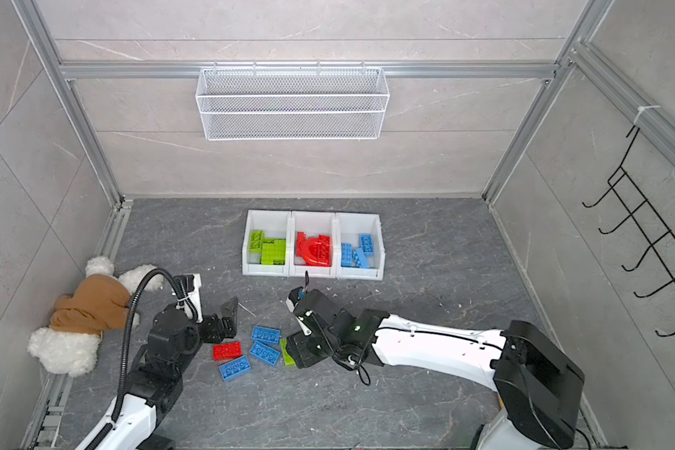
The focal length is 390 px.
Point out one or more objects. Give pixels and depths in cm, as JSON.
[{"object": "blue lego brick", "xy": [261, 351], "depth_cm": 89.2}, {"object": "red lego brick", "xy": [221, 351], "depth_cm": 89.3}, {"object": "blue lego brick", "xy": [229, 371], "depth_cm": 87.2}, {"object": "white brown plush toy", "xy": [93, 310], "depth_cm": 88.7}]
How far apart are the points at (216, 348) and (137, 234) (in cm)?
45.2
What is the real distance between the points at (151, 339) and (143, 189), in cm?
75.5
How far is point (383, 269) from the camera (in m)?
1.00
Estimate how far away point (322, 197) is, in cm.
124.7
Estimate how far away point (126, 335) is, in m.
0.58
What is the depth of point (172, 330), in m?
0.62
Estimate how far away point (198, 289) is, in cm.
74.1
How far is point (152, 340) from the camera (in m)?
0.61
